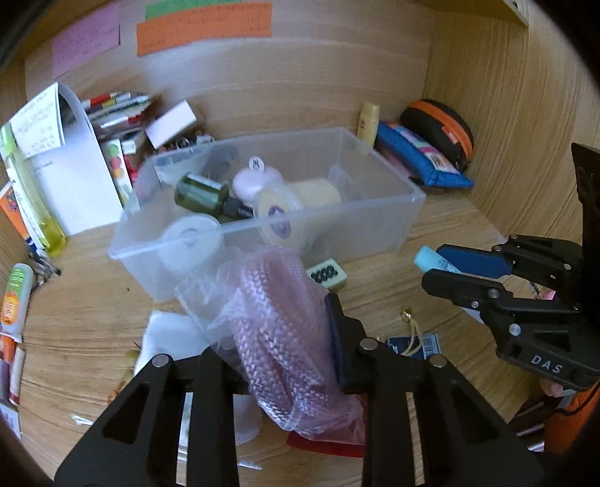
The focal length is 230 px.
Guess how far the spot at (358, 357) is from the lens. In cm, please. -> Looks like 7.4 cm.
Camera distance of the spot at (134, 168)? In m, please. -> Approximately 0.235 m.
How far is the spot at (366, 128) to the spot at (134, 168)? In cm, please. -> Close to 37.5 cm.
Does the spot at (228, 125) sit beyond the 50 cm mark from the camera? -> no
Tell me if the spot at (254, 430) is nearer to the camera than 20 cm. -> yes
